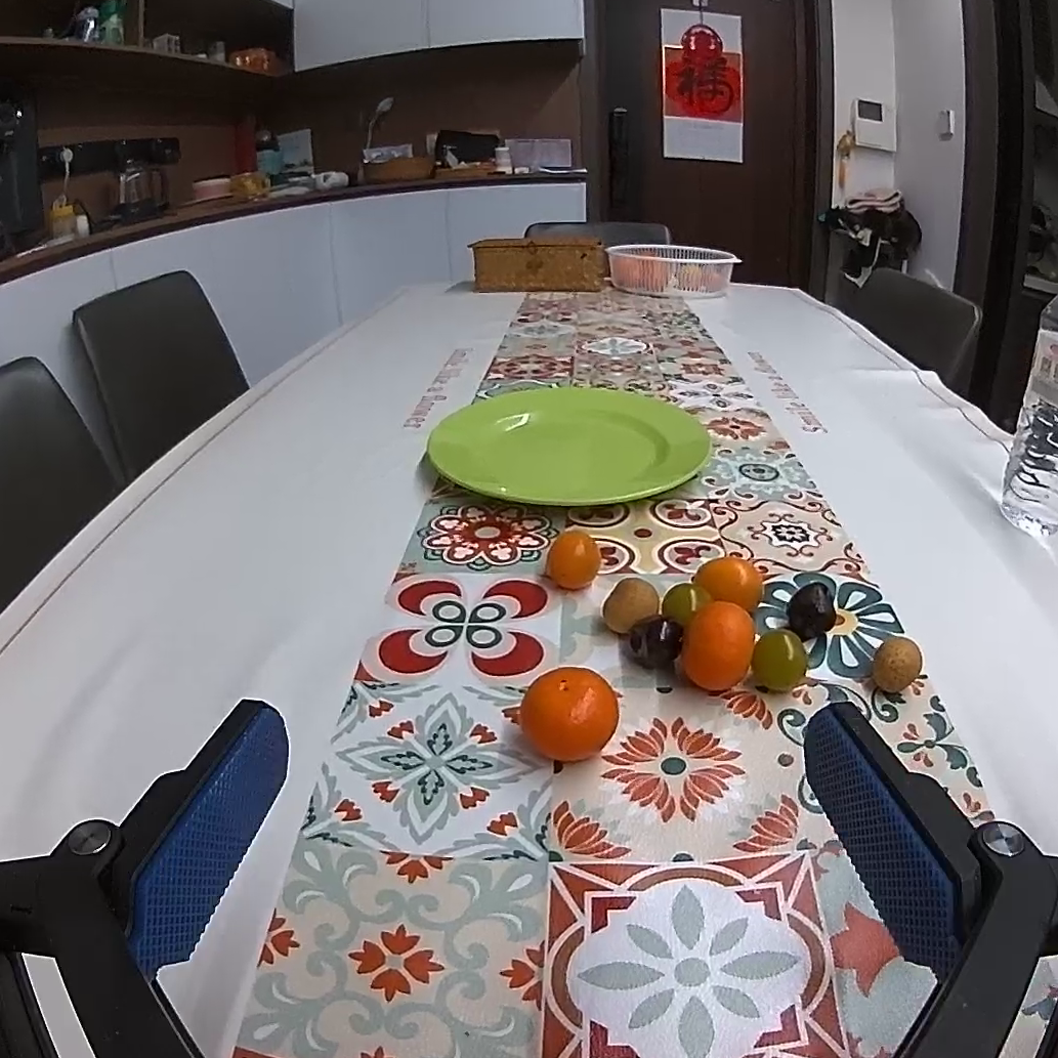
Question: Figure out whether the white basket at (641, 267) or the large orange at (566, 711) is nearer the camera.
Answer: The large orange.

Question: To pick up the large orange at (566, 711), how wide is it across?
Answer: 3.7 centimeters.

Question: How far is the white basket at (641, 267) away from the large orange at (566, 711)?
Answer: 105.0 centimeters.

